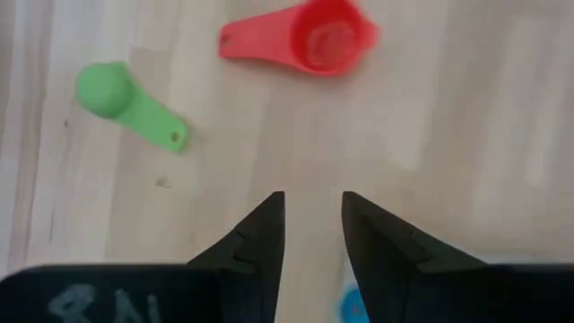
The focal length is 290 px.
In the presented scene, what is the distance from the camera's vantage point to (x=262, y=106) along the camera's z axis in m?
0.264

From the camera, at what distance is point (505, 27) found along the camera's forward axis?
230mm

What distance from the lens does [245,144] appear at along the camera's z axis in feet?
0.880

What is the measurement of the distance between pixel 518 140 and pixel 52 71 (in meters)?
0.442

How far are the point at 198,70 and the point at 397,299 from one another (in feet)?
0.854

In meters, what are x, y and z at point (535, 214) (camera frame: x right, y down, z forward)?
(0.199, 0.044, 0.231)

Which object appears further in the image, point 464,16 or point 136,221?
point 136,221

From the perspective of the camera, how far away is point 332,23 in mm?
238

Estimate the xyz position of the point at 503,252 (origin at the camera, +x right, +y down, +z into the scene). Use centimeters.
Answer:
(17.6, 7.6, 23.5)

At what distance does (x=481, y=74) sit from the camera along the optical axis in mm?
234

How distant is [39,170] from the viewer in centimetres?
30.6

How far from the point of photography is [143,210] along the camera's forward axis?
0.287 meters

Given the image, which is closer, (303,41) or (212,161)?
(303,41)

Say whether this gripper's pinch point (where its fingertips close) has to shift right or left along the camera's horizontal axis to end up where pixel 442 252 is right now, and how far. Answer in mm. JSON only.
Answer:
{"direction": "right", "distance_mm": 24}

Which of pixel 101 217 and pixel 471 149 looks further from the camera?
pixel 101 217

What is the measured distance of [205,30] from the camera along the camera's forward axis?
27.1 cm

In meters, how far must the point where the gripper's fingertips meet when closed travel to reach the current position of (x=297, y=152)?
0.153

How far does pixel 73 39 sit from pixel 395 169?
340mm

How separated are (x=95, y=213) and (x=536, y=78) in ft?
1.365

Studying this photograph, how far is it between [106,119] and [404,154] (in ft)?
0.941

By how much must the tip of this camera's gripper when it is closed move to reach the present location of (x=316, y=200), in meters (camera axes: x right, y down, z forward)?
(0.015, 0.018, 0.150)

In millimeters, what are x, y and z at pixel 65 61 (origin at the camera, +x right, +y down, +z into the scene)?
(-227, -101, 297)

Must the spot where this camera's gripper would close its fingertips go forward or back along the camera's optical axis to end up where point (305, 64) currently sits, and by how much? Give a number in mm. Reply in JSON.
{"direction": "forward", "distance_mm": 124}

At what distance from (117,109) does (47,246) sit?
0.170 meters

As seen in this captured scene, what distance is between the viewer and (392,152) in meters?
0.247
